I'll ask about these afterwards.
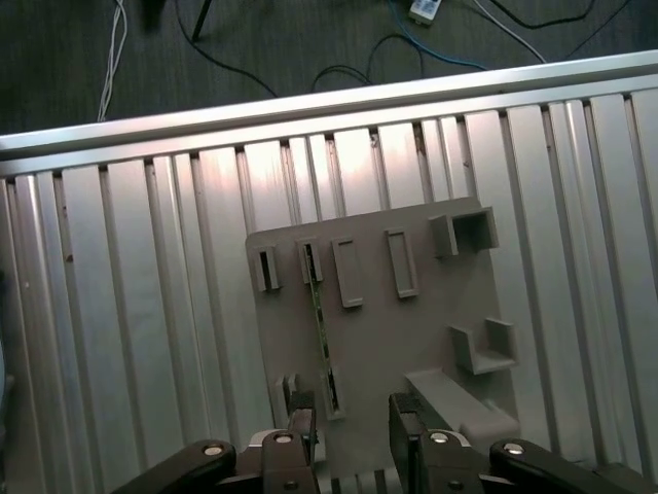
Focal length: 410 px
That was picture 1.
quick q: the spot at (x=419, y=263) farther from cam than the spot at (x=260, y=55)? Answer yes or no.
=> no
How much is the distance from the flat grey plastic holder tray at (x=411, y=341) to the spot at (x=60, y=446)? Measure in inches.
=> 12.3 in
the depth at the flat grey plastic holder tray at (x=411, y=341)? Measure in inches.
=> 13.7 in
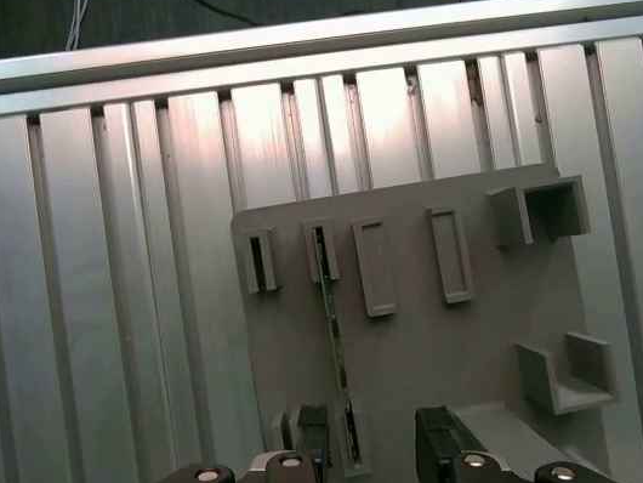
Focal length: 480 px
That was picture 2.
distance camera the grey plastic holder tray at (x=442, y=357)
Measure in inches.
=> 11.4 in
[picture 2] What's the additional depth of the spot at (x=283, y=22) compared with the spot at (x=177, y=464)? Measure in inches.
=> 33.0 in
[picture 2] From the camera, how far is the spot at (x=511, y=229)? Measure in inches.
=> 10.6 in
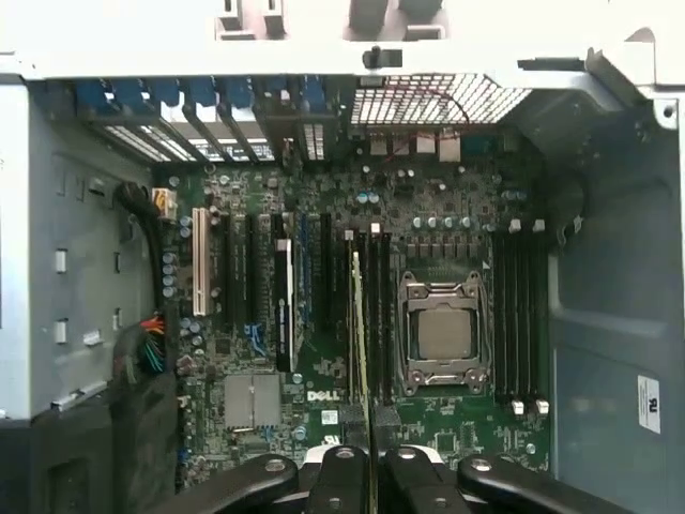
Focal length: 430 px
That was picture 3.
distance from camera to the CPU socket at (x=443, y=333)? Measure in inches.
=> 13.7 in
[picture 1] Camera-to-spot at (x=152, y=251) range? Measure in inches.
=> 13.8 in
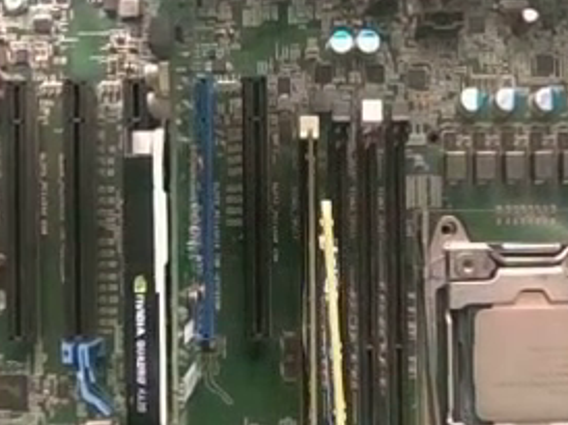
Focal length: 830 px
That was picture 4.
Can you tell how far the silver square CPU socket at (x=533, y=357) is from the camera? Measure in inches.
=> 11.1 in
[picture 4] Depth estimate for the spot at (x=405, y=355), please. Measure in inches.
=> 11.3 in
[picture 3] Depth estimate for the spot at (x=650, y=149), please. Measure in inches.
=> 9.4 in
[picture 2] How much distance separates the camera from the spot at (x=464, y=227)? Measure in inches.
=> 11.5 in
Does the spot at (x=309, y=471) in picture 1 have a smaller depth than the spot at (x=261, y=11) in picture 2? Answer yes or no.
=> yes
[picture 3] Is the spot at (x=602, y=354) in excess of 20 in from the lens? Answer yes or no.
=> no
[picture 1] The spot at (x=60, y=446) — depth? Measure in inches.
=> 13.4 in
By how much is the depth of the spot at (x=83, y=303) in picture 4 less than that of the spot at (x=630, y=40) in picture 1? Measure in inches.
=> 38.2 in
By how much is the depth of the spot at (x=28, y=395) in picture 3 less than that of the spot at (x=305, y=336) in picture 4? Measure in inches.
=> 3.3 in
